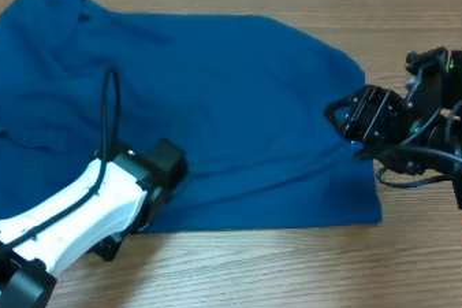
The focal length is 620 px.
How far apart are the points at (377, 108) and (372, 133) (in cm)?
2.7
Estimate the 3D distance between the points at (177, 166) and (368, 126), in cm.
22.0
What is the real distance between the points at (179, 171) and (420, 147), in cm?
26.7
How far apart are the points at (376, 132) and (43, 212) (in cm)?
38.3
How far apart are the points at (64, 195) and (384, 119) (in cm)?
36.7
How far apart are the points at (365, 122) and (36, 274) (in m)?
0.427
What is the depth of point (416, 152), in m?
0.655
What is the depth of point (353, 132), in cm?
70.7
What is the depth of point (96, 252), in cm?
78.5
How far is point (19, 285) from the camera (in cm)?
44.7
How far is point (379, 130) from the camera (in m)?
0.687
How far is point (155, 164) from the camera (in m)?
0.648
